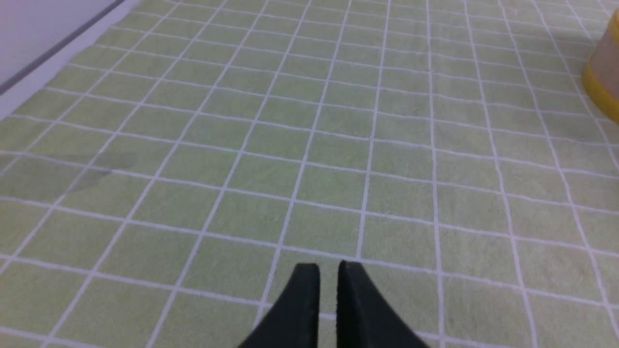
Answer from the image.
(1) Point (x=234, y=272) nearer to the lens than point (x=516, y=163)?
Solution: Yes.
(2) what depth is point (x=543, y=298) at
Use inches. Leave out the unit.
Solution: 10.0
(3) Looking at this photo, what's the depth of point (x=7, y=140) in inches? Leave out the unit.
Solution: 12.5
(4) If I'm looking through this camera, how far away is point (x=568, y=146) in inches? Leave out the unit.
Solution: 14.2
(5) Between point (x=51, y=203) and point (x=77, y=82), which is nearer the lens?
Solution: point (x=51, y=203)
